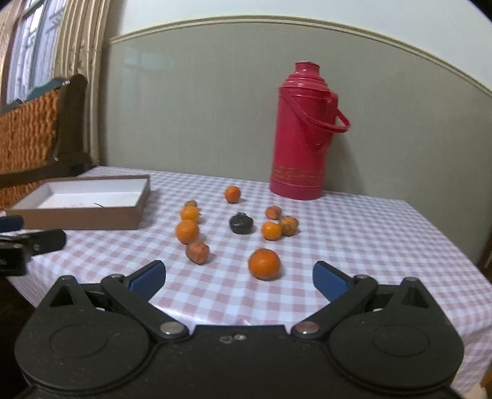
(1) From the camera's angle, does the red flask head right if it's pushed away from the brownish fruit near x=197, y=251?
Solution: Yes.
(2) Passing an item from the spot of the brownish fruit near x=197, y=251 to the spot of the red flask, which image direction does it move: right or left?
Solution: Right.
(3) Towing the red flask and the brownish fruit near x=197, y=251 away from the lens together, is the red flask the trailing one?
Solution: No.
(4) If the shallow brown box near x=84, y=211 were pushed directly toward the centre of the photo, which way would it move in the image, right or left?
Solution: Right.
